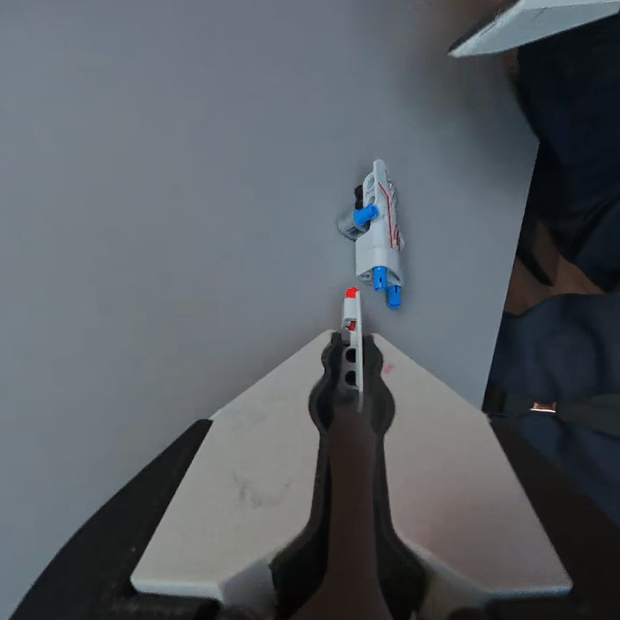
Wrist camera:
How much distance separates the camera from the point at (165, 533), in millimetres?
69

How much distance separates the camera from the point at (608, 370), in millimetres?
263

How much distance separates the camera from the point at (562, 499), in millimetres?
68

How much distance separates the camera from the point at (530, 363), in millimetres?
298

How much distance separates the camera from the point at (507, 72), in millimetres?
352

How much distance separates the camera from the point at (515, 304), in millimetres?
482

